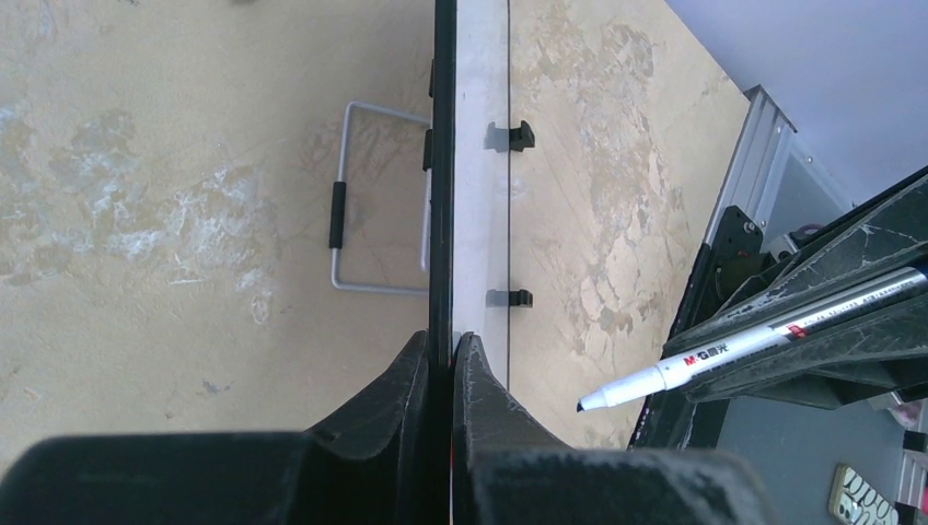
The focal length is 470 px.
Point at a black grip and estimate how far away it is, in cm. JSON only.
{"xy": [339, 188], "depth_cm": 36.9}
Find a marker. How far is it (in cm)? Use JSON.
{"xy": [900, 284], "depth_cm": 14.7}
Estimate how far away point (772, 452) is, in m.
0.575
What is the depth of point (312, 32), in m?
0.375
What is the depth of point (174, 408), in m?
0.306
